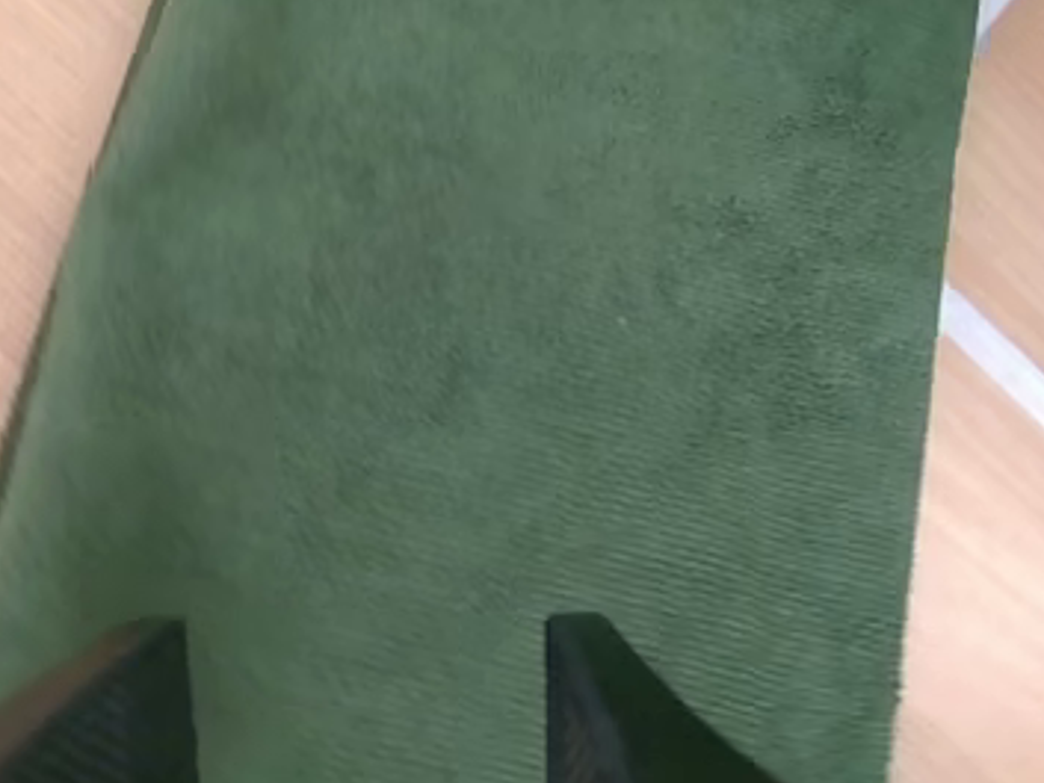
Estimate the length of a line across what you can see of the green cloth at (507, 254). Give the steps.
Actual span ≈ 19.4 cm
Edges: (107, 139), (928, 375)
Span in pixels = sqrt((928 - 107)^2 + (375 - 139)^2) = 854 px
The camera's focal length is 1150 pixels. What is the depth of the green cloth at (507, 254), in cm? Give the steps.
Distance = focal length * actual span / span in pixels = 1150 * 19.4 / 854 = 26.1 cm
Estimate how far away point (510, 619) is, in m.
0.23
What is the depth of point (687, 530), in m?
0.25
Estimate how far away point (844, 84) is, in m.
0.28
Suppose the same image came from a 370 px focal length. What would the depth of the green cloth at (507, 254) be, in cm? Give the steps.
Distance = focal length * actual span / span in pixels = 370 * 19.4 / 854 = 8.4 cm
